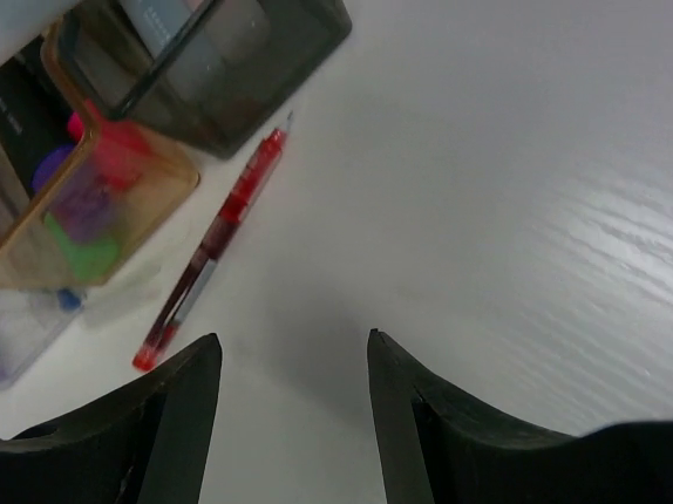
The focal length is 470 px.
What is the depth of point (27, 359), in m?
0.227
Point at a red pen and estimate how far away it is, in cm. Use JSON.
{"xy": [210, 253], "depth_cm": 18.9}
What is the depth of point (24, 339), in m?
0.214
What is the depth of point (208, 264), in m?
0.190
